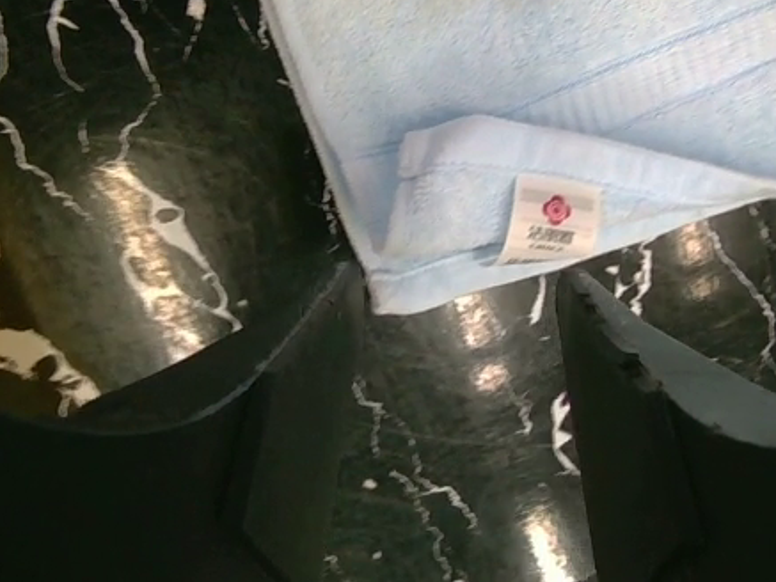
> the small white tag how wide
Reply in plain English.
I'd estimate 1.2 inches.
> How much distance separates the camera from the small white tag? Reply in plain English.
The small white tag sits about 8.8 inches away.
